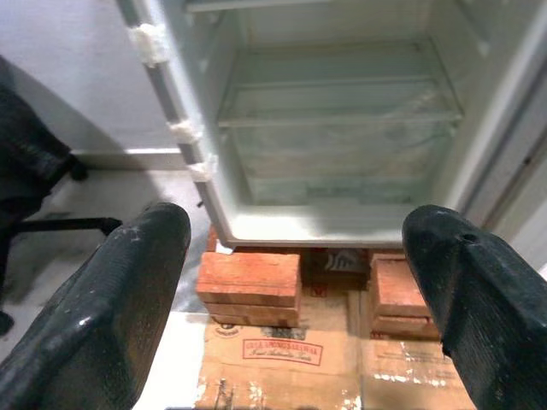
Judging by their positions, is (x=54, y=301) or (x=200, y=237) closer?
(x=54, y=301)

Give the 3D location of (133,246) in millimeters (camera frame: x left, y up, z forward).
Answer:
(29, -9, 69)

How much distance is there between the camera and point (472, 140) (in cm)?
48.3

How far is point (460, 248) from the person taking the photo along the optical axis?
0.072 metres

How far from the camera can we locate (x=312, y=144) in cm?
58.8

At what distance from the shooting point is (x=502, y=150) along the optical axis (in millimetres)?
429

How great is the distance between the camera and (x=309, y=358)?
74.9 cm

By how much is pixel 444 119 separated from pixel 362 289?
18.11 inches

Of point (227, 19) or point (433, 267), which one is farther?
point (227, 19)

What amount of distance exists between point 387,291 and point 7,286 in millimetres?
982

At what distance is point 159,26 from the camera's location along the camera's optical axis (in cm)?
36.9

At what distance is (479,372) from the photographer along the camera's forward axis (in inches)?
2.69

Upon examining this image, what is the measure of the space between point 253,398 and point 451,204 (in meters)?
0.553

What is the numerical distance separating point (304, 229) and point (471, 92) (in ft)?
1.195

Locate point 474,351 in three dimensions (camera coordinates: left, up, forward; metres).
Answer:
(-0.040, -0.031, 0.069)

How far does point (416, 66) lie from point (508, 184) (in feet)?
0.955

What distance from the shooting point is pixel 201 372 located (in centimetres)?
75.5

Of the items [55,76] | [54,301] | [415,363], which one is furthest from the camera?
[55,76]

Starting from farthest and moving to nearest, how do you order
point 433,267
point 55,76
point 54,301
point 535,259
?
point 55,76 → point 535,259 → point 433,267 → point 54,301

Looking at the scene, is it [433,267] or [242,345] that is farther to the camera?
[242,345]

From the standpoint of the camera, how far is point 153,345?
0.078m

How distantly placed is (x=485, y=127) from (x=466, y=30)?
0.152m

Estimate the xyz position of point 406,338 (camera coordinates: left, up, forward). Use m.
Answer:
(-0.284, -0.303, 0.748)
